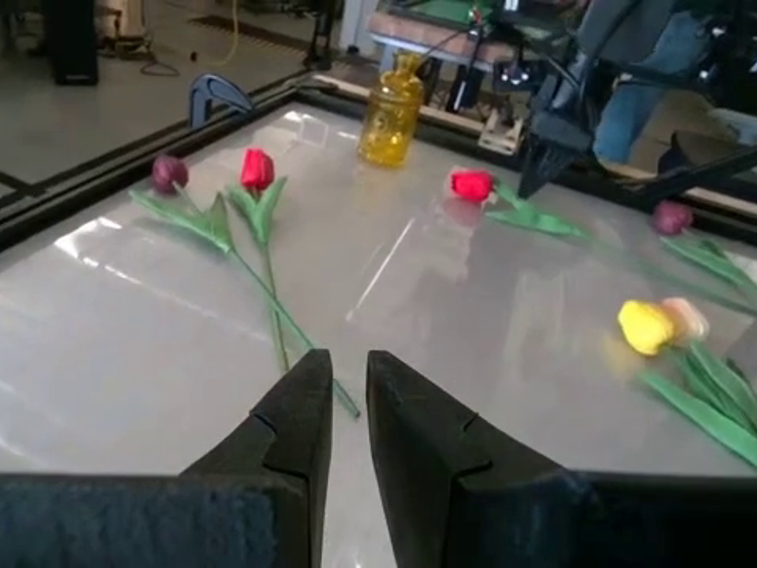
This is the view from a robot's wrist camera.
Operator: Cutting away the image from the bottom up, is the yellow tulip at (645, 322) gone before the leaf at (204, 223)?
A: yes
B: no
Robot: A
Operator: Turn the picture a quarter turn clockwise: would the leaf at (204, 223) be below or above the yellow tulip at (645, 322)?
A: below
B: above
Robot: B
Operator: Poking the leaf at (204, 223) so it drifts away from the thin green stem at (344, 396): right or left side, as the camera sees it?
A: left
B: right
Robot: B
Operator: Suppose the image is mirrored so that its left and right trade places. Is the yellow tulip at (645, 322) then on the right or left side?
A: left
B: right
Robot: A
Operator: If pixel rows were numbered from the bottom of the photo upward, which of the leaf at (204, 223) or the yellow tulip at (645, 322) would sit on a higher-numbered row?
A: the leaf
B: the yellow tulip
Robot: A
